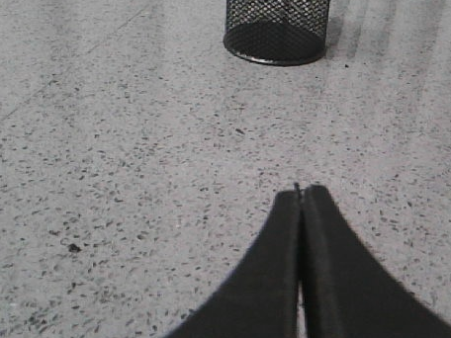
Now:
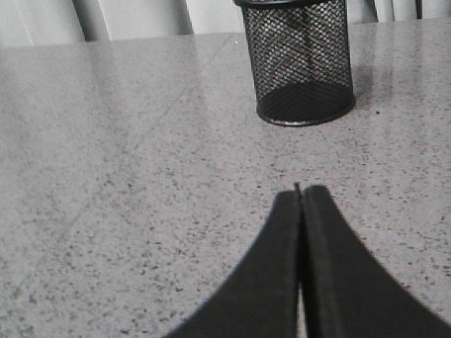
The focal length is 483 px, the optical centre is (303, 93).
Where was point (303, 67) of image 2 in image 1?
[278, 7]
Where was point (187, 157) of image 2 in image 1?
[143, 73]
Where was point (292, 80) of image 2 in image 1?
[264, 18]
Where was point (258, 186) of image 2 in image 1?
[216, 114]
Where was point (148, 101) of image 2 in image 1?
[107, 9]
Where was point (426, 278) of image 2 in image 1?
[373, 228]
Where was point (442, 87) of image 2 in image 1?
[412, 54]
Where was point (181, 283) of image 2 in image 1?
[122, 194]
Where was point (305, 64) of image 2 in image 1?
[281, 4]
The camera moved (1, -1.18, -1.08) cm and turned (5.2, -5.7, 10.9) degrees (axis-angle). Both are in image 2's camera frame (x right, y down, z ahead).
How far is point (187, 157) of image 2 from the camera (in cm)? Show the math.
Same point in image 1: (143, 73)
Lens distortion: small
With the camera's turn undone = (143, 73) rotated by (-5.2, 5.7, -10.9) degrees = (197, 142)
Shift in y = 142 - 157 = -15 px
Pixels from centre = 142 - 93 = 49 px
Depth = (focal length × move down - pixels from centre × move ahead) / shift = (483 × (-1.18) - 49 × (-1.08)) / (-15) = (-569.94 - (-52.92)) / (-15) = -517.02 / (-15) = 34.5 cm
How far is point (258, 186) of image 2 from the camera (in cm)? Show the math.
Same point in image 1: (216, 114)
Lens distortion: small
With the camera's turn undone = (216, 114) rotated by (-5.2, 5.7, -10.9) degrees = (274, 169)
Shift in y = 169 - 186 = -17 px
Pixels from centre = 169 - 93 = 76 px
Depth = (focal length × move down - pixels from centre × move ahead) / shift = (483 × (-1.18) - 76 × (-1.08)) / (-17) = (-569.94 - (-82.08)) / (-17) = -487.86 / (-17) = 28.7 cm
